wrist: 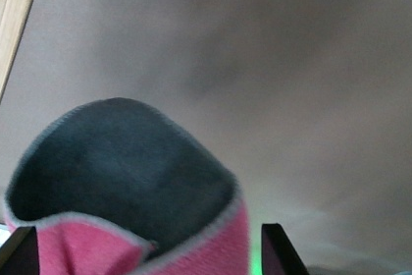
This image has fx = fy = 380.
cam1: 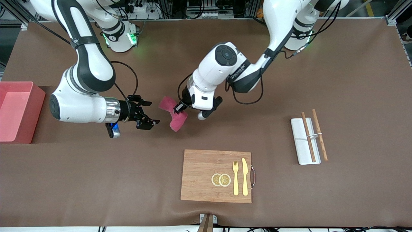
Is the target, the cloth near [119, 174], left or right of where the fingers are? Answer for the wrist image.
left
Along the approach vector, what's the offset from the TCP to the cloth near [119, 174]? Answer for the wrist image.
7 centimetres
